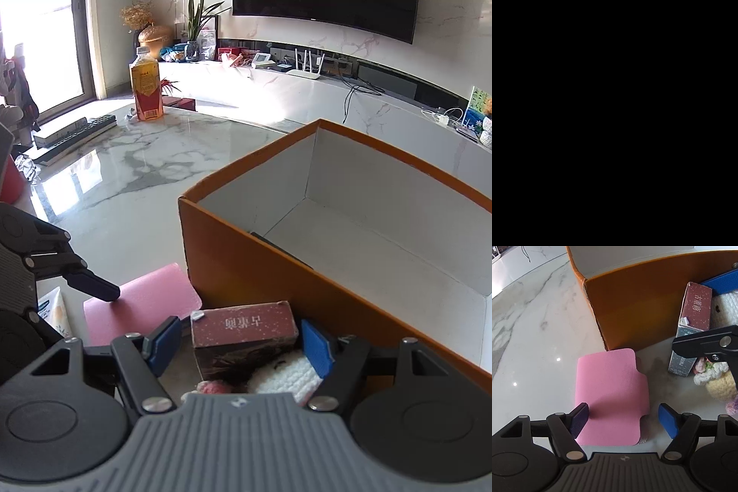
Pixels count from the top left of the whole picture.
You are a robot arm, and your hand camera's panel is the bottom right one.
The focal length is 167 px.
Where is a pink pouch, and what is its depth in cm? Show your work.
Pixel: (612, 394)
Edges: (575, 399), (649, 396)
Span in pixels = √((649 − 575)² + (399 − 396)²) = 74 px
Actual span ≈ 7.6 cm
Depth = focal length × actual span ÷ span in pixels = 167 × 7.6 ÷ 74 = 17.2 cm
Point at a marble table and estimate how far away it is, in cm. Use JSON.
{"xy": [519, 342], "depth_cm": 24.6}
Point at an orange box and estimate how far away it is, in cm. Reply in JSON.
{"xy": [635, 302], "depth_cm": 13.6}
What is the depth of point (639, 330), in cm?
17.2
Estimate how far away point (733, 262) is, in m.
0.122
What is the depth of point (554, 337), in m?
0.235
